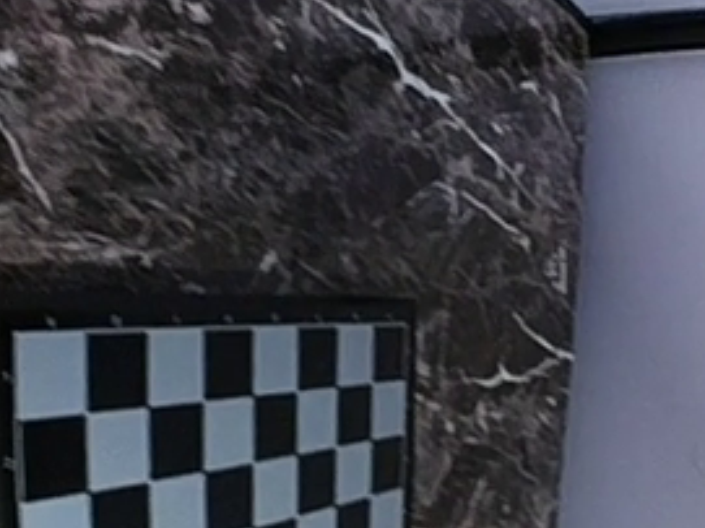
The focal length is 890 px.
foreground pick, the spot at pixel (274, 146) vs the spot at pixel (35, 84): spot at pixel (35, 84)
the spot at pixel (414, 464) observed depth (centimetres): 55.0
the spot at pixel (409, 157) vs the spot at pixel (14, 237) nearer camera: spot at pixel (14, 237)
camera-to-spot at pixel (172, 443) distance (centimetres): 37.0
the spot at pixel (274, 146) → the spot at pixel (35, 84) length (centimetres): 14.2
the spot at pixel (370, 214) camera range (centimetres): 51.4
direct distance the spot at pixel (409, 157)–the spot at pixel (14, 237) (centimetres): 27.9
